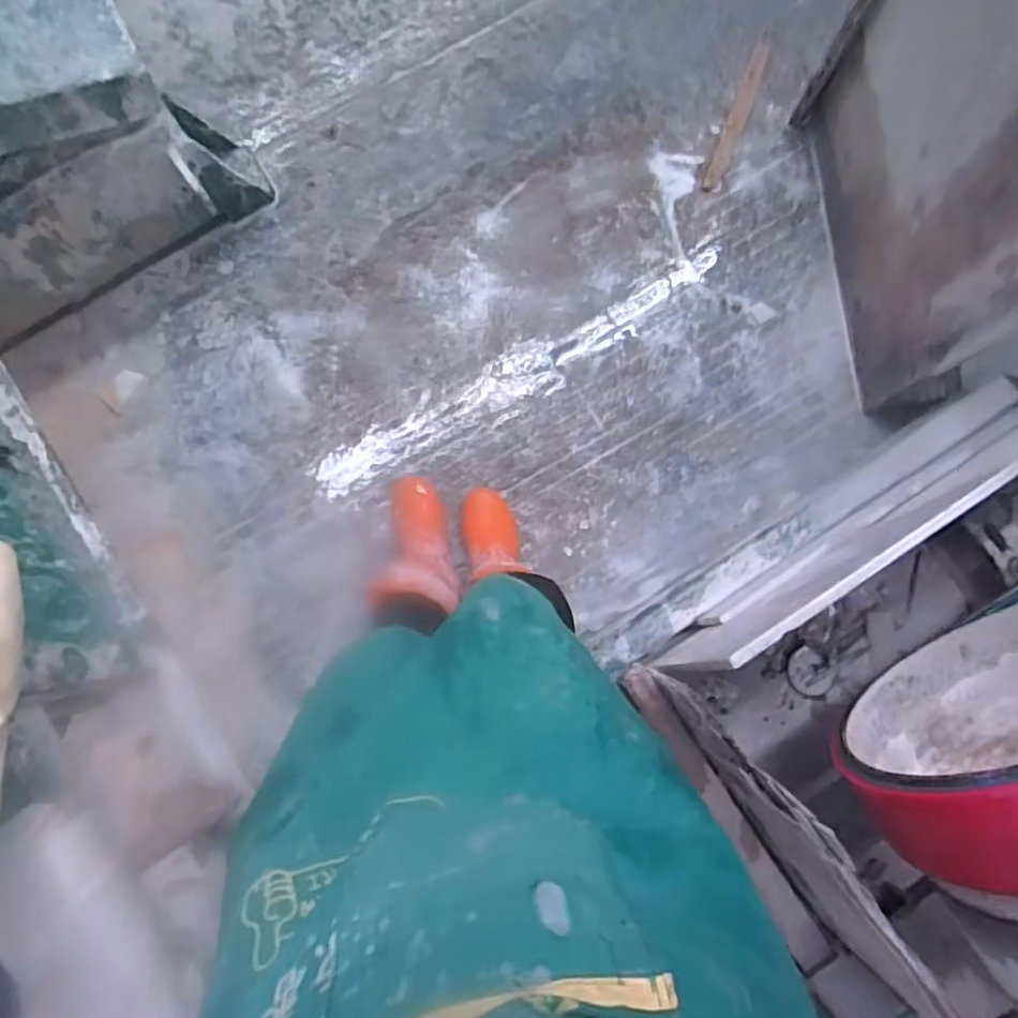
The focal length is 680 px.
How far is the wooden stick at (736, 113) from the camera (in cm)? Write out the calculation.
Opposite edges: (769, 37), (707, 192)
Physical size ≈ 30.0 cm
Apparent size = √((769 − 707)² + (192 − 37)²) = 167 px
Depth = focal length × physical size ÷ apparent size = 680 × 30.0 ÷ 167 = 122.2 cm
